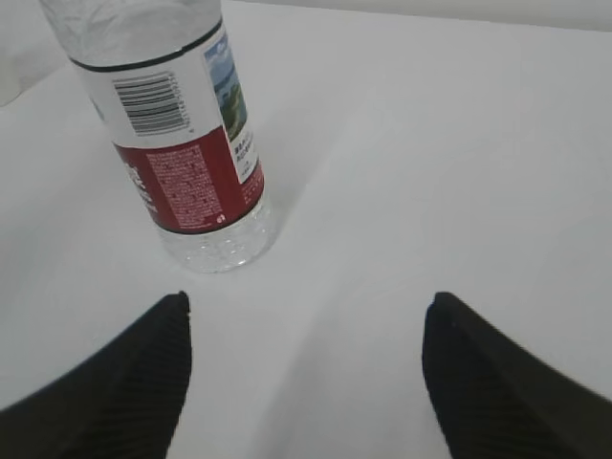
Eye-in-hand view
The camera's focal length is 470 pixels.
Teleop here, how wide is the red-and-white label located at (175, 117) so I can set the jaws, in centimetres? roughly 5.6 cm
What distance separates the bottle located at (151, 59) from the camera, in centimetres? Estimated at 16.8 cm.
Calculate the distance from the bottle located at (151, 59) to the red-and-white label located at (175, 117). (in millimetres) Estimated: 23 mm.
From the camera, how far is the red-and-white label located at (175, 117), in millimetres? About 183 mm.
